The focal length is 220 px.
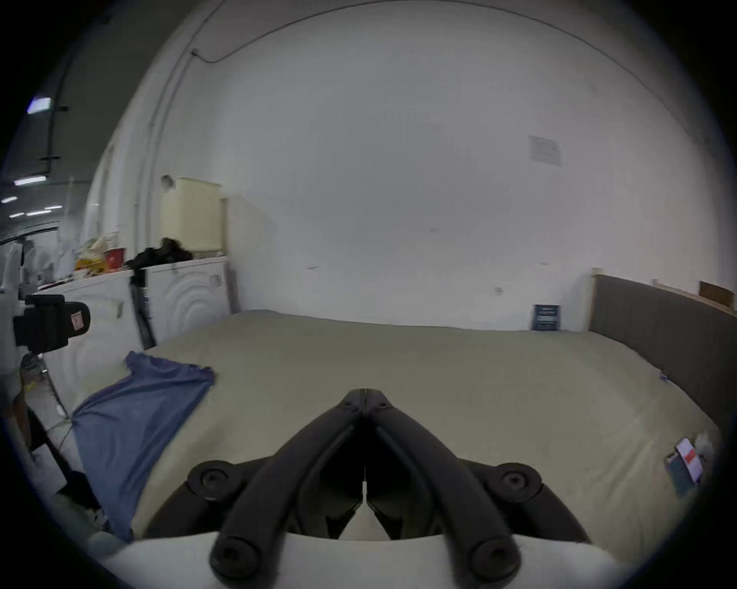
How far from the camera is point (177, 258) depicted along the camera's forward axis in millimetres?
814

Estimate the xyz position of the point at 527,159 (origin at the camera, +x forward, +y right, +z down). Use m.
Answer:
(0.767, 0.806, -0.685)

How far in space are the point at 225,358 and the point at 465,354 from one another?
32.34 inches

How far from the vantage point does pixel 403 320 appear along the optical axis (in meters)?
1.109

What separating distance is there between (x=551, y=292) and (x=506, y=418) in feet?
2.770

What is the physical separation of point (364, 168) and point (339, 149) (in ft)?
0.674

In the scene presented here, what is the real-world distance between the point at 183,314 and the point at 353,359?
907 mm

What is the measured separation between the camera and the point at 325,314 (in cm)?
123.9

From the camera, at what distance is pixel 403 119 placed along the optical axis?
0.902 meters

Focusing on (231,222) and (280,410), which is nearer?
(280,410)

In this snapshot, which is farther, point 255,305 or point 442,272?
point 255,305

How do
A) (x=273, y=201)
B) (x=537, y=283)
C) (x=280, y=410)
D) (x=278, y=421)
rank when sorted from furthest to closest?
(x=273, y=201), (x=537, y=283), (x=280, y=410), (x=278, y=421)

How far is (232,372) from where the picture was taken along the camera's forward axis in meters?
0.539

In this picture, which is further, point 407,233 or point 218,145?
point 218,145

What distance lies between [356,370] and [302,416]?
23.3 centimetres

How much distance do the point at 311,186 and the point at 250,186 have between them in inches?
20.43

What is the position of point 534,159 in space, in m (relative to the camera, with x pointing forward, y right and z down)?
(0.754, 0.845, -0.690)

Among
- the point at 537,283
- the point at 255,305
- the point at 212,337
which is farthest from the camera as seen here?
the point at 255,305

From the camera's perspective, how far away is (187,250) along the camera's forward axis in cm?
90.6

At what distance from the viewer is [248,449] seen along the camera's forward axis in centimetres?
29.6

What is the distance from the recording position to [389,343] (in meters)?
0.813

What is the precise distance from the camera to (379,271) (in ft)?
3.613

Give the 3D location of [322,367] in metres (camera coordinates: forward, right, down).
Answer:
(0.618, -0.136, 0.216)
